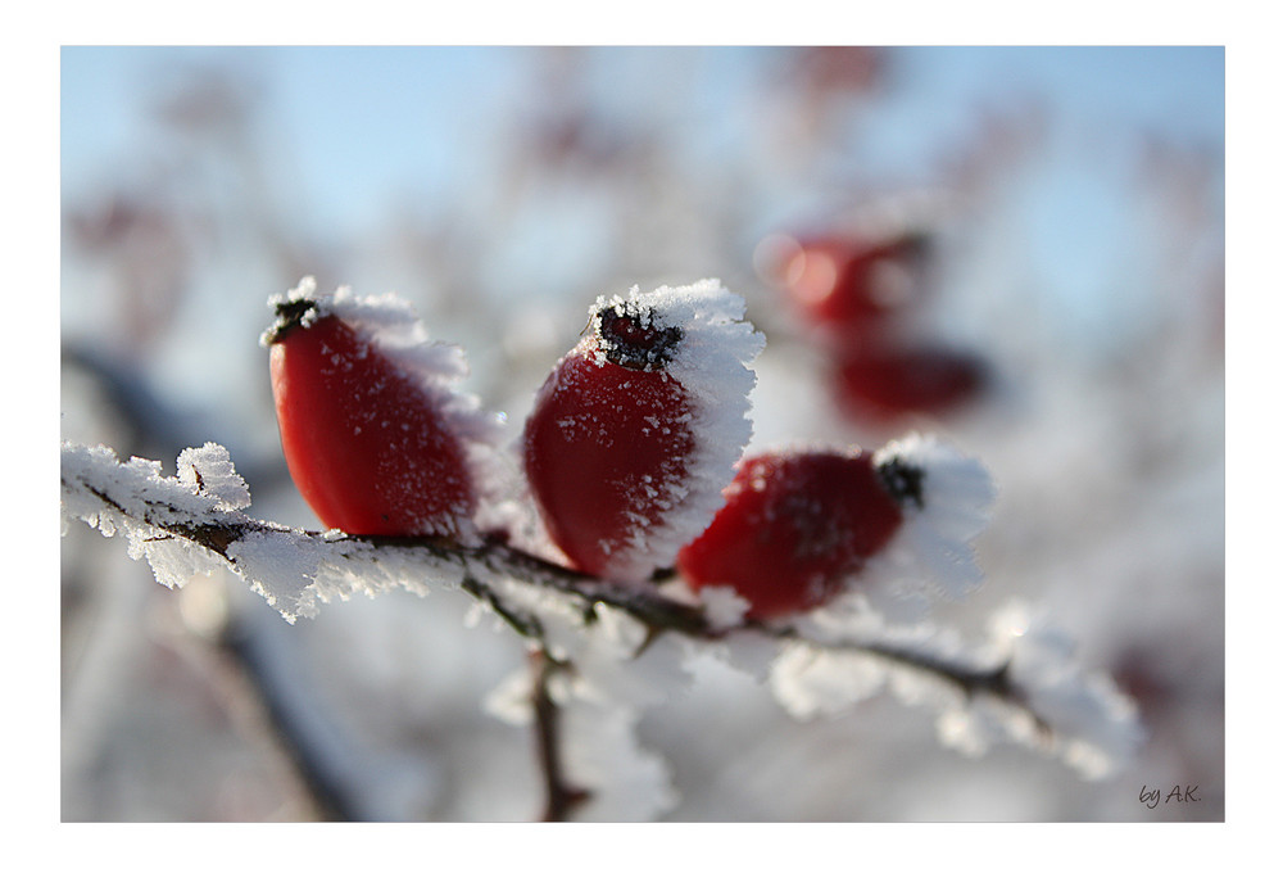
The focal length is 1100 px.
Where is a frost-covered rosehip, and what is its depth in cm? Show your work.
Position in the image: (839, 523)
Endpoints: (678, 556), (991, 492)
Span in pixels = √((991 − 678)² + (556 − 492)²) = 319 px
Real span ≈ 2.5 cm
Distance = focal length × real span ÷ span in pixels = 1100 × 2.5 ÷ 319 = 8.6 cm
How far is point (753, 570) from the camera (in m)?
0.08
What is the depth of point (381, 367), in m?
0.08
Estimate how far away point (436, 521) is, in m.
0.08
